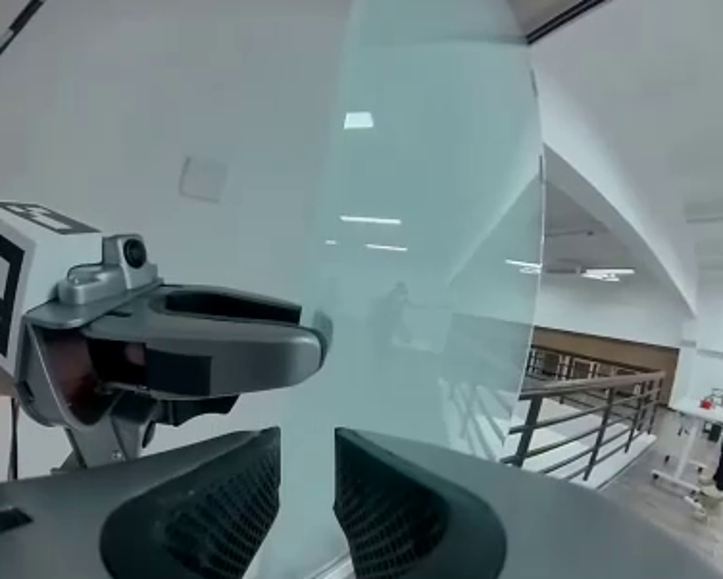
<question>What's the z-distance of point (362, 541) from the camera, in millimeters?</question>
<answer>About 85 mm</answer>
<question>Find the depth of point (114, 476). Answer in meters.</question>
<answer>About 0.050 m</answer>
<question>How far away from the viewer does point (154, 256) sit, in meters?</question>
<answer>About 0.485 m</answer>
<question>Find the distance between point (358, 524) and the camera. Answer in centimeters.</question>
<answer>About 8.6 cm</answer>
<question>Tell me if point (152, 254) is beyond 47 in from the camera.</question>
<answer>No</answer>
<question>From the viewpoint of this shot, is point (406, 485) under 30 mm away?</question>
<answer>No</answer>
